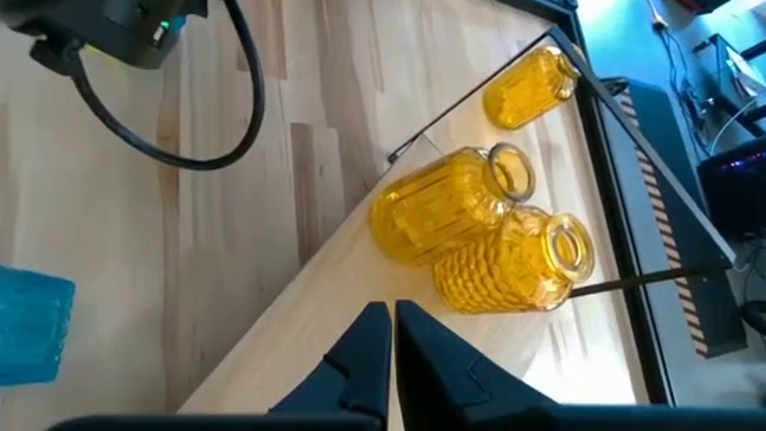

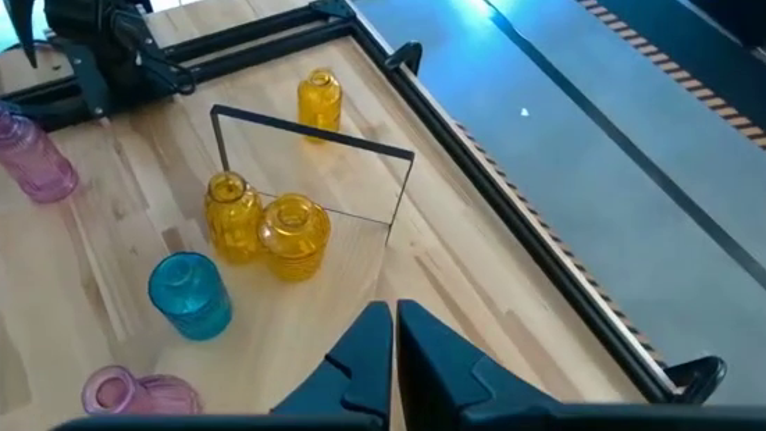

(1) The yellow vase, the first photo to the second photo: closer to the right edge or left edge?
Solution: left edge
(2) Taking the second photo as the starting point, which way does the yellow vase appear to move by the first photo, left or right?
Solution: right
